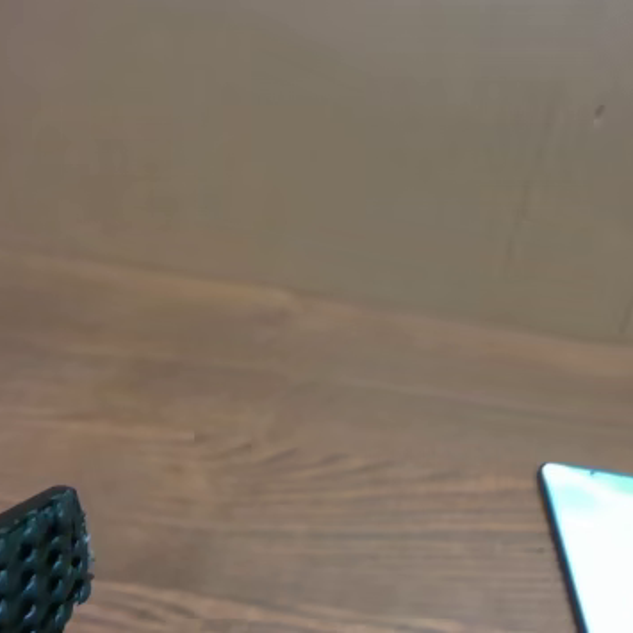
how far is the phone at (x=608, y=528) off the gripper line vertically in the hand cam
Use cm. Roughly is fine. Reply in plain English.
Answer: In the gripper's frame, the phone at (x=608, y=528) sits relative to its pointing line, up or down, at 21 centimeters down.
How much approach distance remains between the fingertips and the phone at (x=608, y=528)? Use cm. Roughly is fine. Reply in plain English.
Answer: Moving straight along its axis, the tool tip reaches the level of the phone at (x=608, y=528) after 20 centimeters.
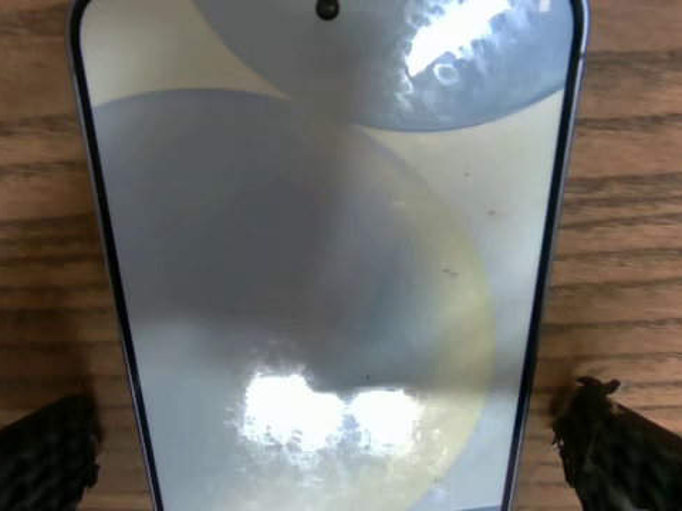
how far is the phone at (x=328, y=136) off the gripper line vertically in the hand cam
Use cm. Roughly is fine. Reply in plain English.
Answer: In the gripper's frame, the phone at (x=328, y=136) sits relative to its pointing line, up or down, at 6 centimeters up.
